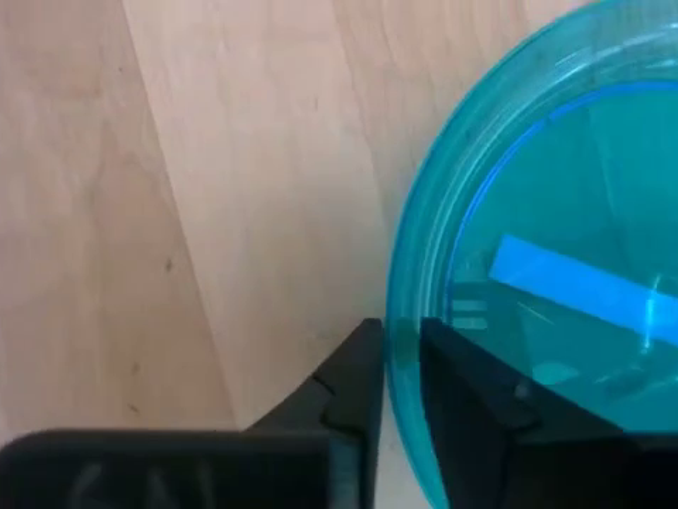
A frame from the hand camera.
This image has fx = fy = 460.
From where the picture was taken, the spot at (408,465) is about 115 mm away.
From where the picture was taken, the spot at (31,340) is about 105 mm away.
From where the picture was taken, the spot at (365,249) is about 113 mm away.
From where the picture was taken, the spot at (260,386) is about 111 mm away.
From where the picture was taken, the spot at (143,177) is about 107 mm away.
